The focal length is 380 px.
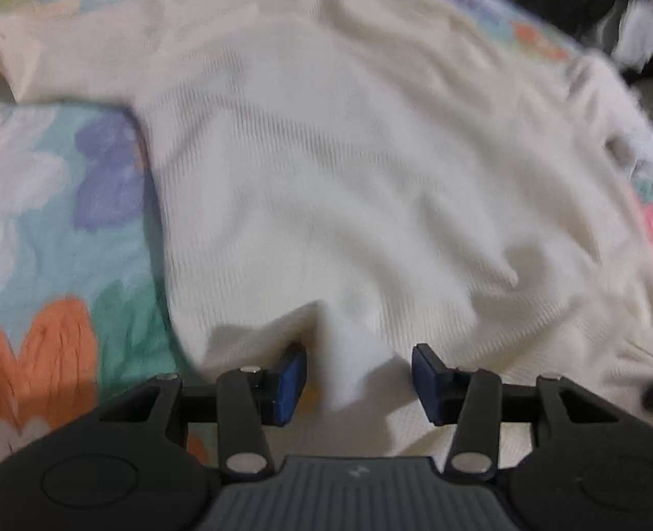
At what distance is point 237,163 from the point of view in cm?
23.5

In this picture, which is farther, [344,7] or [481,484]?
[344,7]

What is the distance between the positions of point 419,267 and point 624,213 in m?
0.329

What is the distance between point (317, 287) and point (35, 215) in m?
0.183

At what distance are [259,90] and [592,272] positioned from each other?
1.035 ft

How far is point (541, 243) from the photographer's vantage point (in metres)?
0.266

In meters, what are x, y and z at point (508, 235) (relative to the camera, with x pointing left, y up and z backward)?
(-0.137, 0.023, -0.269)

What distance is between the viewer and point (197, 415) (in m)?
0.088

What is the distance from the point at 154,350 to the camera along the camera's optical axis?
179mm

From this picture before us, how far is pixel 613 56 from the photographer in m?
0.918

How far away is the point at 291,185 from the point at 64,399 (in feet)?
0.592

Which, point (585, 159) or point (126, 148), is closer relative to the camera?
point (126, 148)

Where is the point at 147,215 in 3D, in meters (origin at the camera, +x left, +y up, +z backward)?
(0.106, 0.030, -0.210)

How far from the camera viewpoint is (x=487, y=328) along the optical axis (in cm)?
20.9

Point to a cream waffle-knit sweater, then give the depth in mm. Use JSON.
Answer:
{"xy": [352, 161], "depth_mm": 260}

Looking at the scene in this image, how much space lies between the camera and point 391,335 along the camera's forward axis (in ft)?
0.655

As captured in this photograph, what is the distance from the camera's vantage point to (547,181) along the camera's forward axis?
0.320 m

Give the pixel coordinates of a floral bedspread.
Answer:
(18, 202)

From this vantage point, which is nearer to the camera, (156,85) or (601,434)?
(601,434)
